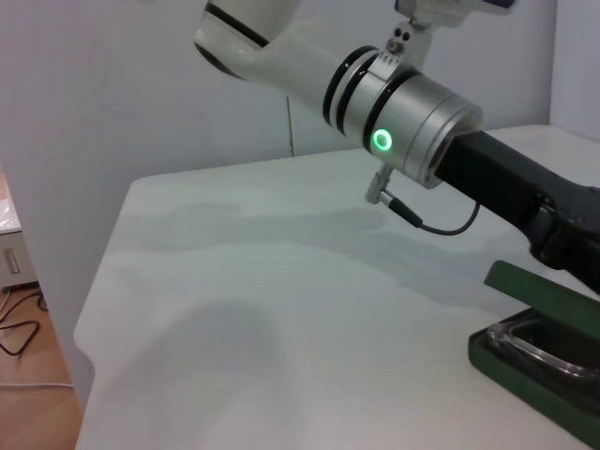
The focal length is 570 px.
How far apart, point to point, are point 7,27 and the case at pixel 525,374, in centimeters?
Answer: 68.3
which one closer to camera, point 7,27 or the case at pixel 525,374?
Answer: case at pixel 525,374
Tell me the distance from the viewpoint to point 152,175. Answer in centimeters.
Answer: 78.5
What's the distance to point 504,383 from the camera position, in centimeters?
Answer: 32.0
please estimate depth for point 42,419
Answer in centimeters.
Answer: 160.0
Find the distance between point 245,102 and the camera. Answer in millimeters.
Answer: 760
